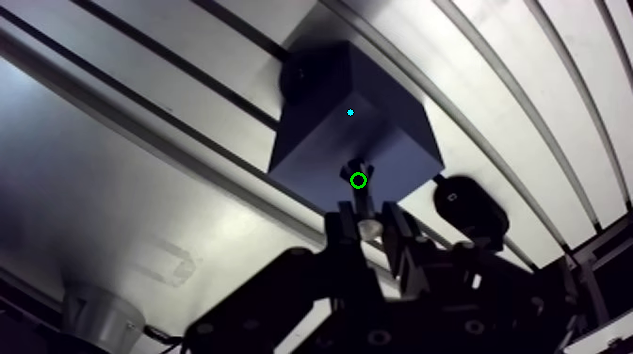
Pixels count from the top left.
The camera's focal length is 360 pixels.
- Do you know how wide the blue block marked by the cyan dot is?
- 4.3 inches
